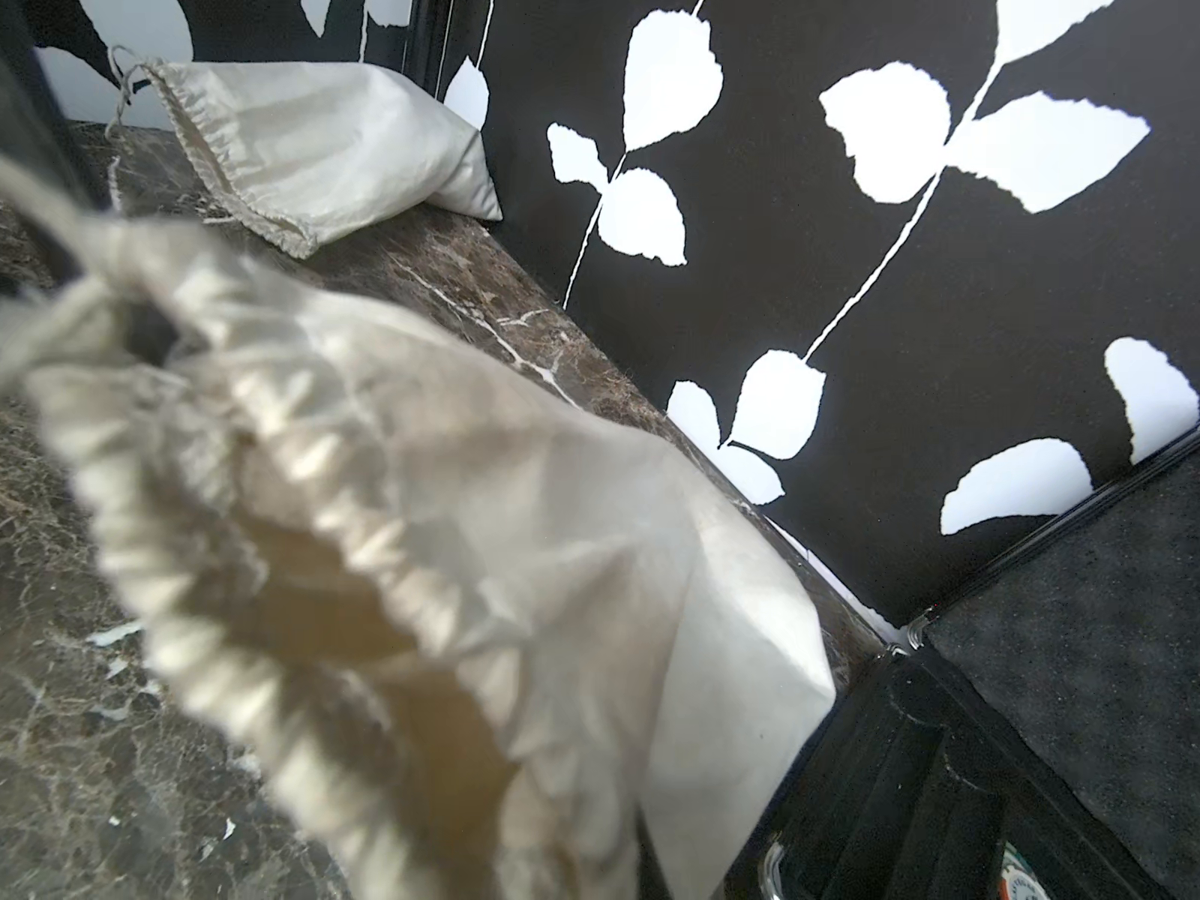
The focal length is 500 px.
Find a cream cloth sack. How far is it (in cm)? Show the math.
Pixel: (316, 145)
Edge pixels: (190, 160), (484, 160)
Span in the image = 484 - 190 = 294 px
Actual span ≈ 26.2 cm
Distance = focal length · actual span / span in the image = 500 · 26.2 / 294 = 44.6 cm
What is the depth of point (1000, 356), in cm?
33.0
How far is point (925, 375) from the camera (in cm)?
36.2
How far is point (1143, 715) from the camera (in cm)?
28.7
